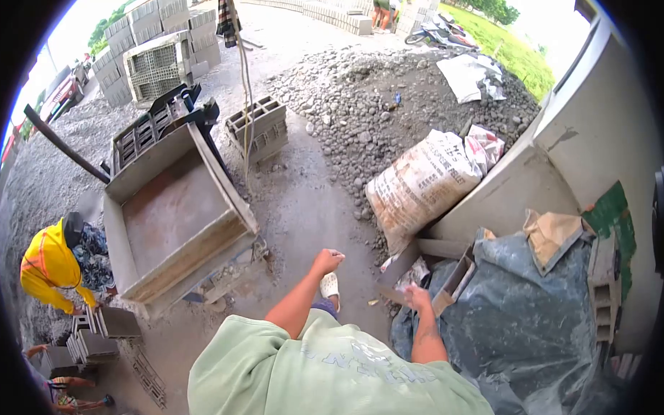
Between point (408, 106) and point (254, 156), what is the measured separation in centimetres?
126.8

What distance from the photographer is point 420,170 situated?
1164 mm

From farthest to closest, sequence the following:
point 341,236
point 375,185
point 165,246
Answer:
point 341,236 → point 375,185 → point 165,246

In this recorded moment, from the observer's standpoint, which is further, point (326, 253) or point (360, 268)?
point (360, 268)

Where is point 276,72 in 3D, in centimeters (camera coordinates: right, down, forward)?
(-73.5, -181.4, 248.2)

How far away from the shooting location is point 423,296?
23.66 inches

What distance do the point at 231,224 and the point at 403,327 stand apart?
1.245m

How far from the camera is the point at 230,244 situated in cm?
58.1

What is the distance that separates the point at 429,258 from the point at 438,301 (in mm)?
568

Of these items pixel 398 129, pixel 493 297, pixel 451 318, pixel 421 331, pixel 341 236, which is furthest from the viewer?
pixel 398 129

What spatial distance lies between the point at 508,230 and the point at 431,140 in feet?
2.272

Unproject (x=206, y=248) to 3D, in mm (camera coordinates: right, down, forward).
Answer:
(-338, 105, 516)

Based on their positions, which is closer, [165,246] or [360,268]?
[165,246]

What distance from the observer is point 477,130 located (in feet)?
4.100

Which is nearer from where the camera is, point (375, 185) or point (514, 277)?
point (514, 277)

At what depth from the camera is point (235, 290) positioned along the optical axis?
124.2cm

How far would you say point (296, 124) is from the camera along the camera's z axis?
75.95 inches

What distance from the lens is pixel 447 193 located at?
1.117m

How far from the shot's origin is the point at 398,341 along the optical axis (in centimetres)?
118.7

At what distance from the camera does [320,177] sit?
1.693m

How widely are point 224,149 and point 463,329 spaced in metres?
2.163

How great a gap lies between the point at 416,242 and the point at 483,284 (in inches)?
25.14

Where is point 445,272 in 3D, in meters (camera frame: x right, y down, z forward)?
(0.742, 0.415, 1.260)
